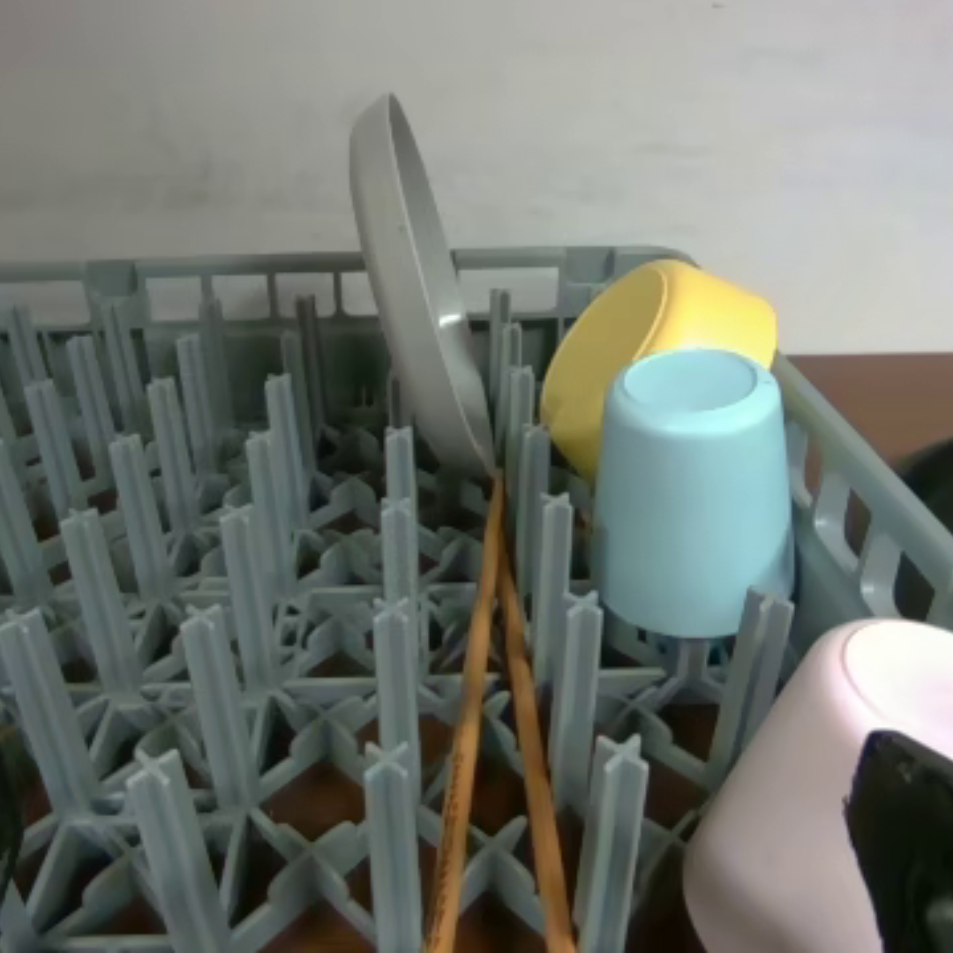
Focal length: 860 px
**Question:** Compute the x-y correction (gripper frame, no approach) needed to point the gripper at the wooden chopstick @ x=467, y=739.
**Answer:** 0.009 metres to the right; 0.125 metres down

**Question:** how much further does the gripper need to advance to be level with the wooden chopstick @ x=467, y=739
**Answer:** 0.141 metres

